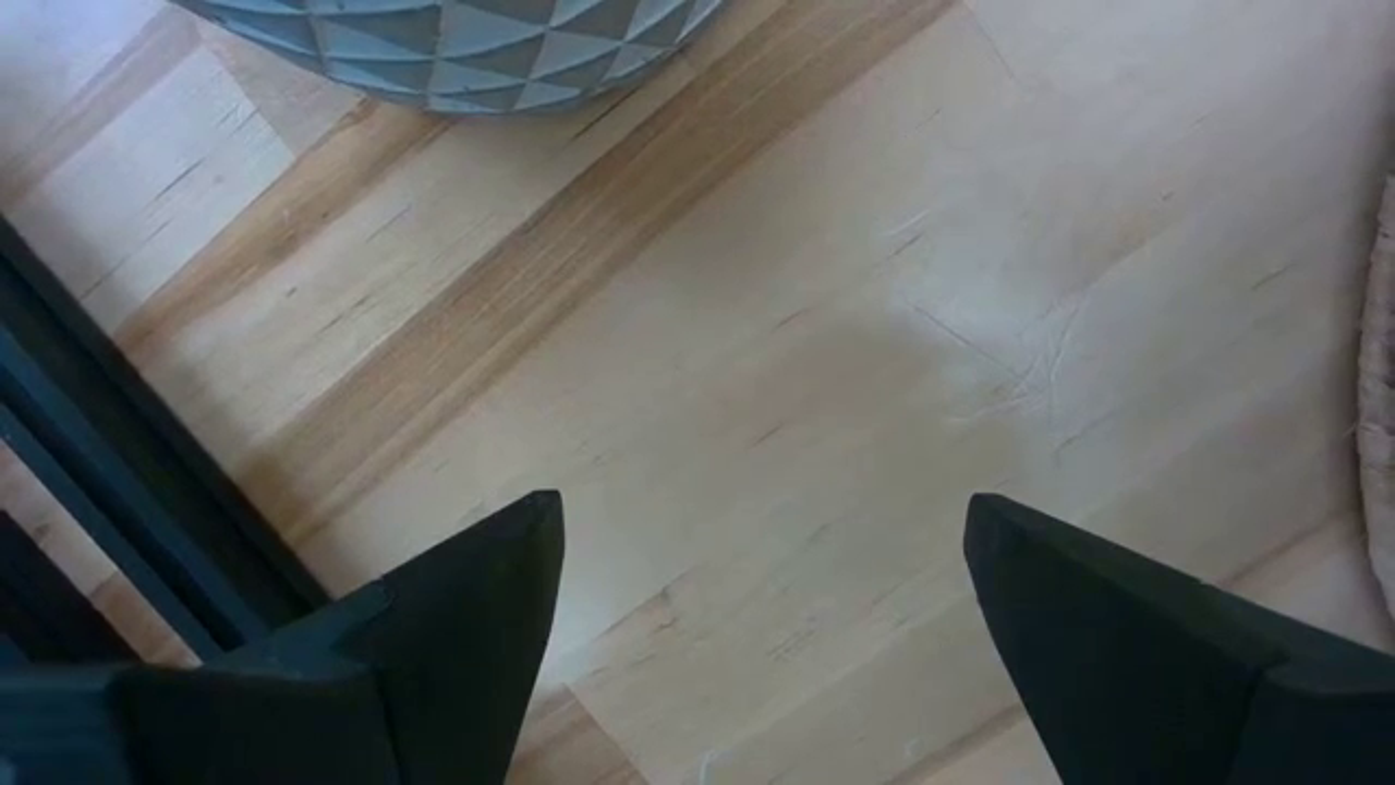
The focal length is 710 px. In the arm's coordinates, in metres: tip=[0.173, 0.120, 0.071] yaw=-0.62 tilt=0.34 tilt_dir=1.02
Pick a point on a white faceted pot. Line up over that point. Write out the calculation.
White faceted pot: at (467, 46)
Going straight down, the gripper lands at: (752, 474)
Error right in the image: about -0.045 m
Error up in the image: about 0.072 m
Image right, in the arm's axes = (cos(yaw), sin(yaw)) = (cos(-0.62), sin(-0.62)) = (0.814, -0.581)
Image up, in the arm's axes = (-sin(yaw), cos(yaw)) = (0.581, 0.814)
Move = error right * image right + error up * image up = -0.045 * (0.814, -0.581) + 0.072 * (0.581, 0.814) = (0.005, 0.085) m
Goal = tip + move = (0.173, 0.120) + (0.005, 0.085) = (0.178, 0.205) m
Distance to move = sqrt(0.005^2 + 0.085^2) = 0.085 m
Lined up before the move (within 0.02 m)? 0.085 >= 0.02, so no
